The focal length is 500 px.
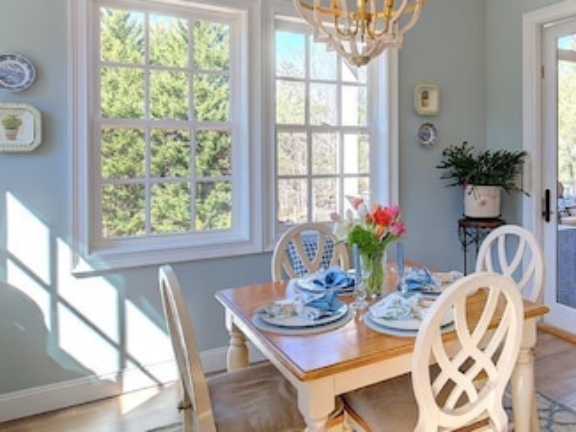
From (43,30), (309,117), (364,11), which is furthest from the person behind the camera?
(309,117)

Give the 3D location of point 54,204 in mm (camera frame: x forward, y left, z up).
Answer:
(2959, 1197, 86)

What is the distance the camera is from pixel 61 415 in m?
3.05

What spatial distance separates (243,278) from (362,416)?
171 cm

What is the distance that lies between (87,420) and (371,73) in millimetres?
2748

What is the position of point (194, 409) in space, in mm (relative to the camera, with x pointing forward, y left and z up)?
(1795, 279, -614)

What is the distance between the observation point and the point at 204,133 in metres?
3.32

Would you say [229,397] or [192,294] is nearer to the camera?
[229,397]

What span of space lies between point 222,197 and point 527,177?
2285 millimetres

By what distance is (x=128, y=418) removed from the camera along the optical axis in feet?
9.71

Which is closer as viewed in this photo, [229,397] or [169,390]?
[229,397]

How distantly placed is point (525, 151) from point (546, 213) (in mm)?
509

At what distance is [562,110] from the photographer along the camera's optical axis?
3.40 m

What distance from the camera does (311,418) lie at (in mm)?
1632

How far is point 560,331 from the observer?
355 centimetres

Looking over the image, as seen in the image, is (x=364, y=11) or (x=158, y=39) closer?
(x=364, y=11)

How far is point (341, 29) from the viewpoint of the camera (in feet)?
6.39

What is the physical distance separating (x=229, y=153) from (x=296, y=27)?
0.99 metres

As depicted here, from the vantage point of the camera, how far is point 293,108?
3.47m

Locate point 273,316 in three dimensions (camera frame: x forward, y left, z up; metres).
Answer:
(2.00, 0.03, -0.37)

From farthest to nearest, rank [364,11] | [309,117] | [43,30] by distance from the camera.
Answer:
[309,117]
[43,30]
[364,11]

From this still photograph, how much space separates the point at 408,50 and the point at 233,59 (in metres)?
1.33

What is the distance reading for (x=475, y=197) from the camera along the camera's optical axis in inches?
142
